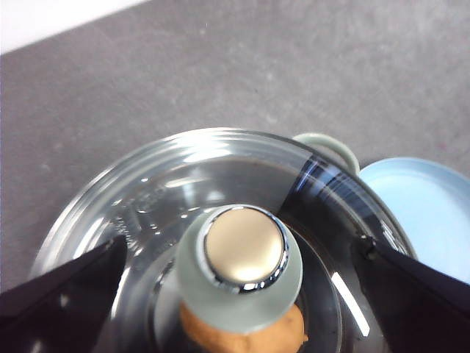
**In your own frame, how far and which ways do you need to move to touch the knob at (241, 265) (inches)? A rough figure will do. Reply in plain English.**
0 inches right, 1 inch down and 1 inch forward from the fingertips.

